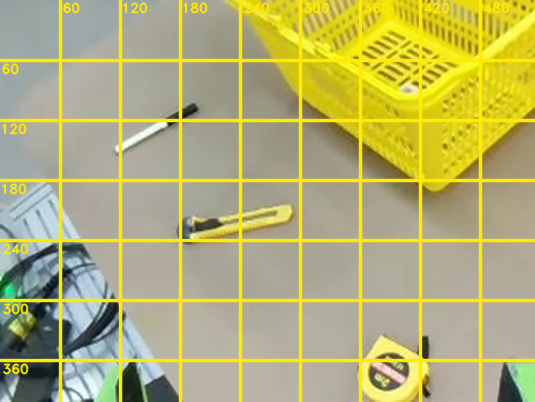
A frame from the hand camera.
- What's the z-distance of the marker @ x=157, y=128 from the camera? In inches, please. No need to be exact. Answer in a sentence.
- The distance from the camera to the marker @ x=157, y=128 is 36 in.
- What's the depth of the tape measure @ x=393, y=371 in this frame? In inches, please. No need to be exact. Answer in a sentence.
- In this image, the depth of the tape measure @ x=393, y=371 is roughly 23 in.
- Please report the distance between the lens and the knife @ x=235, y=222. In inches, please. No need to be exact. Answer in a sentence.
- The knife @ x=235, y=222 appears at a camera distance of 30 in.
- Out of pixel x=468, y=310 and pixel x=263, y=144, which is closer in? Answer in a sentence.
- Between pixel x=263, y=144 and pixel x=468, y=310, the nearer to the camera turns out to be pixel x=468, y=310.
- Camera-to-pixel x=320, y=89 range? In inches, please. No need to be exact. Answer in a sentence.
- Pixel x=320, y=89 appears at a camera distance of 29 in.
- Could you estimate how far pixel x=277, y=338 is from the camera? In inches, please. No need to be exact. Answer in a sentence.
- The z-distance from the camera to pixel x=277, y=338 is 26 in.
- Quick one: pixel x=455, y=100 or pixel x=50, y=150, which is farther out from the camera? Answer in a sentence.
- Measured from the camera, the farther of pixel x=50, y=150 and pixel x=455, y=100 is pixel x=50, y=150.
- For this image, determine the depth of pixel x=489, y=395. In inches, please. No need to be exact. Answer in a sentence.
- From the lens, pixel x=489, y=395 is about 22 in away.
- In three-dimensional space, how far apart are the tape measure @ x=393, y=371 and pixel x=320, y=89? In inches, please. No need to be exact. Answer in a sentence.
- The vector from the tape measure @ x=393, y=371 to pixel x=320, y=89 has a length of 13 in.
